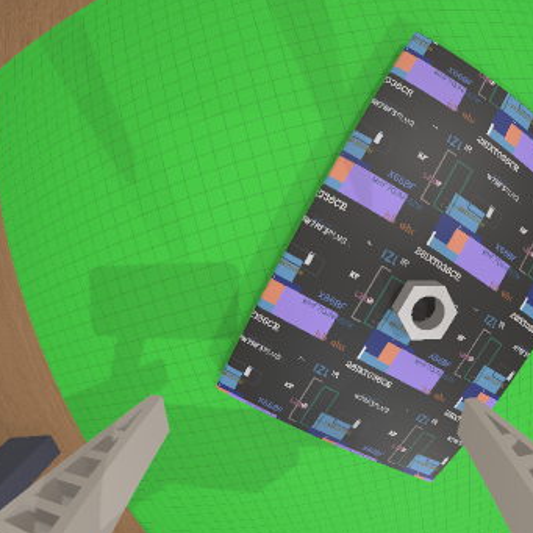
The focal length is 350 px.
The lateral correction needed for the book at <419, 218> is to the right.
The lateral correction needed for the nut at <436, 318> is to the right.
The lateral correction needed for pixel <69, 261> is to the left.
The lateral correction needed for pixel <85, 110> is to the left.
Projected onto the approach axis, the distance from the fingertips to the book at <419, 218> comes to 68 mm.
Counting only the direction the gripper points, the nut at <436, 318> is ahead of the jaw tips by 60 mm.
